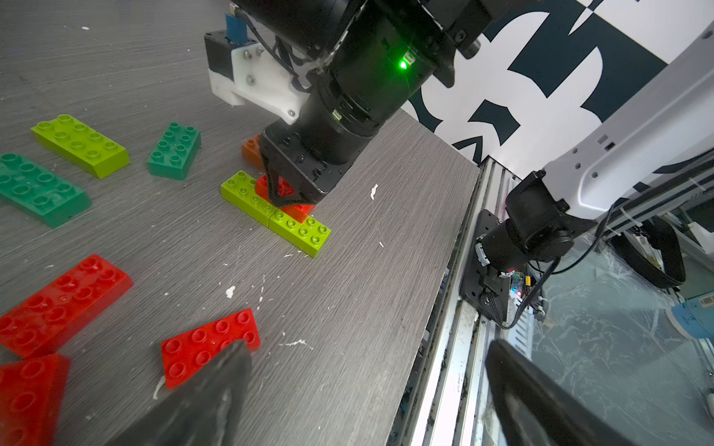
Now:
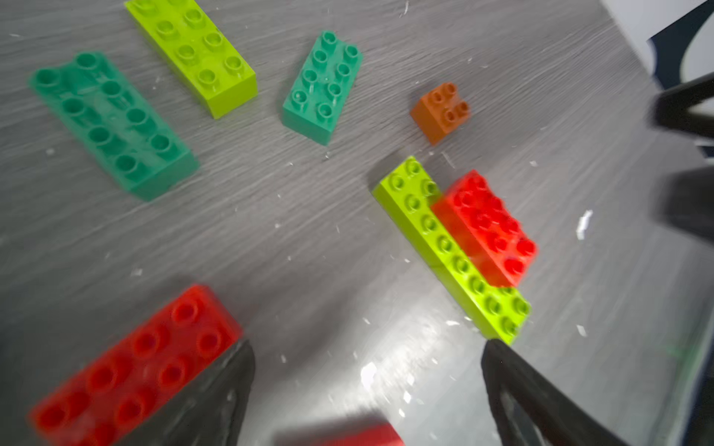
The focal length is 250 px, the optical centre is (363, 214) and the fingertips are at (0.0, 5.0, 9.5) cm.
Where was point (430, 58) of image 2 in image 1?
[253, 127]
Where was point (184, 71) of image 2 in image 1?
[75, 154]
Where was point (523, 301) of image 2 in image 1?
[324, 226]
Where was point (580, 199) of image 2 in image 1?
[369, 179]
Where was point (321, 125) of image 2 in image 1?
[175, 166]
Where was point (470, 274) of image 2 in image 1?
[285, 219]
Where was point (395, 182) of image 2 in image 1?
[228, 184]
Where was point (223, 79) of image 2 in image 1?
[103, 153]
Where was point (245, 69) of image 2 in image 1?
[118, 147]
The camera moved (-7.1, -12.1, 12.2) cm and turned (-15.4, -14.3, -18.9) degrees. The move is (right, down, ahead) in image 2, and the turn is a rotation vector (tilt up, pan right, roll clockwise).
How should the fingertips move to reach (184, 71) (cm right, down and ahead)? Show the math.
In image 1: (75, 154)
Lens distortion: small
Without the rotation = (75, 154) rotated by (15.4, 14.3, 18.9) degrees = (201, 21)
Disparity in y = 21 - 71 = -50 px
Pixels from centre = 21 - 214 = -193 px
Depth = (focal length * move down - pixels from centre * move ahead) / disparity = (250 * (-12.1) - (-193) * 12.2) / (-50) = (-3025 - (-2354.6)) / (-50) = -670.4 / (-50) = 13.4 cm
Right of the camera ~ -9.6 cm
Down from the camera ~ -7.2 cm
From the fingertips = (right, down, depth) - fingertips = (-9.6, -7.2, 13.4) - (0.0, 5.0, 9.5) = (-9.6, -12.2, 3.9) cm
Between the fingers? no
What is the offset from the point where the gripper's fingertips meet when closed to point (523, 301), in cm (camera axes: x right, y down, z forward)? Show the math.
In image 1: (324, 226)
Lens distortion: small
Without the rotation = (324, 226) rotated by (15.4, 14.3, 18.9) degrees = (395, 156)
Disparity in y = 156 - 301 = -145 px
Pixels from centre = 156 - 214 = -58 px
Depth = (focal length * move down - pixels from centre * move ahead) / disparity = (250 * (-12.1) - (-58) * 12.2) / (-145) = (-3025 - (-707.6)) / (-145) = -2317.4 / (-145) = 16.0 cm
Right of the camera ~ 10.3 cm
Down from the camera ~ 5.2 cm
From the fingertips = (right, down, depth) - fingertips = (10.3, 5.2, 16.0) - (0.0, 5.0, 9.5) = (10.3, 0.2, 6.5) cm
Between the fingers? no
